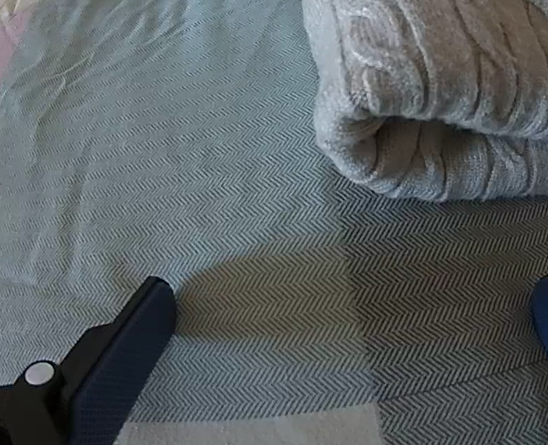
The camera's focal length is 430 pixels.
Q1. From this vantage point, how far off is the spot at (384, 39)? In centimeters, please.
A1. 8.7 cm.

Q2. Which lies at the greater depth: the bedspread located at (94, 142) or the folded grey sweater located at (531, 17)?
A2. The bedspread.

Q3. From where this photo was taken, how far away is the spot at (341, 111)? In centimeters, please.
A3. 9.4 cm.

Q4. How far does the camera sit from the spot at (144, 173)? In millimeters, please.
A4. 156 mm.

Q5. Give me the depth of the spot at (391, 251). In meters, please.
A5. 0.125 m.

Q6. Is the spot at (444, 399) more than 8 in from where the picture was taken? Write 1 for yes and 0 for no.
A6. 0

